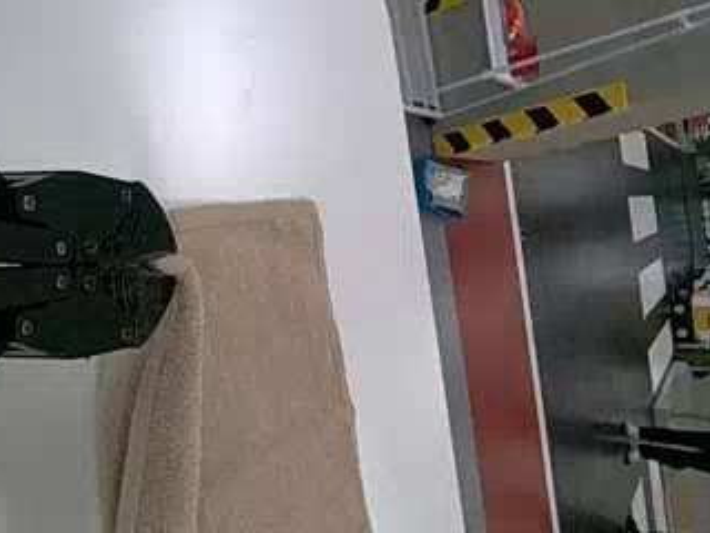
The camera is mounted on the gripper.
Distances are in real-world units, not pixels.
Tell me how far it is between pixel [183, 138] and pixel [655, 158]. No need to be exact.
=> ~9.3 meters.
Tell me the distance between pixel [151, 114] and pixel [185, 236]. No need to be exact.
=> ~0.1 meters.
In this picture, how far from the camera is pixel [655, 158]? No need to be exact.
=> ~8.0 meters.
